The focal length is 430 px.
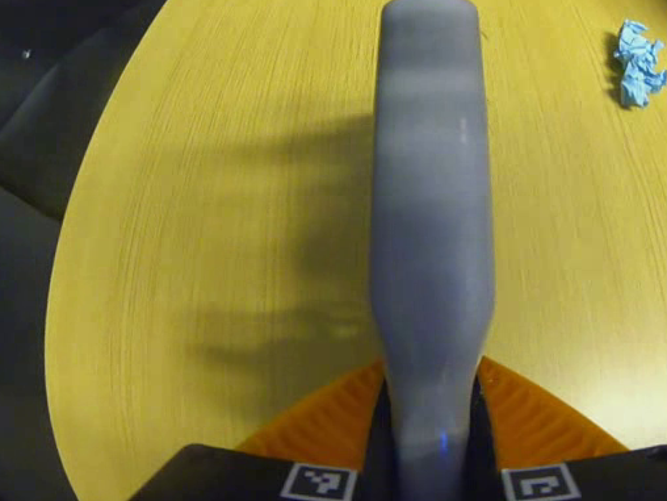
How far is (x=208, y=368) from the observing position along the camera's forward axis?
24.7cm

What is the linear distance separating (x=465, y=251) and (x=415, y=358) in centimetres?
3.6

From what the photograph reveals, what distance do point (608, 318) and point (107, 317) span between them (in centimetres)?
32.8

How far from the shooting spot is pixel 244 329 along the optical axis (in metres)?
0.25

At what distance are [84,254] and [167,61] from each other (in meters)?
0.21

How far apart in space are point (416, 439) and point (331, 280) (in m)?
0.15

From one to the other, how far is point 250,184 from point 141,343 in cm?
14.7

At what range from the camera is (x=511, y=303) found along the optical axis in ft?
0.72

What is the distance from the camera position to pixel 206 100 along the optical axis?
31.5cm

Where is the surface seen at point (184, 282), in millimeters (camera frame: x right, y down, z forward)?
(-100, 27, 268)

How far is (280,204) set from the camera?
26.9 centimetres

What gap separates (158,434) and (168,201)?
0.607ft

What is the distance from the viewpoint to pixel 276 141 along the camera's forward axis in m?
0.28

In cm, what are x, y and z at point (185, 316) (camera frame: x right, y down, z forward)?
(-9.7, 5.1, 26.1)

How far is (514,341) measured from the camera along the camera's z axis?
0.21 metres

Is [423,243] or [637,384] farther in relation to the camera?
[637,384]

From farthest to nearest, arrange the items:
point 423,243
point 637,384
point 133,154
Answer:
point 133,154 → point 637,384 → point 423,243

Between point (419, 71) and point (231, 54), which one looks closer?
point (419, 71)

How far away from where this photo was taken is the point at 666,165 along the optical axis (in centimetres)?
21.2

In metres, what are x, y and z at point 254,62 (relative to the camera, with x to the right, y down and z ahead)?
(-0.075, -0.173, 0.318)

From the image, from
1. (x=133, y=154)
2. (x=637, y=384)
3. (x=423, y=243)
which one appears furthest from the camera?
(x=133, y=154)

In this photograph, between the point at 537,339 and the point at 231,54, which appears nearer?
the point at 537,339

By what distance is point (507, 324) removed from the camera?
0.707 feet
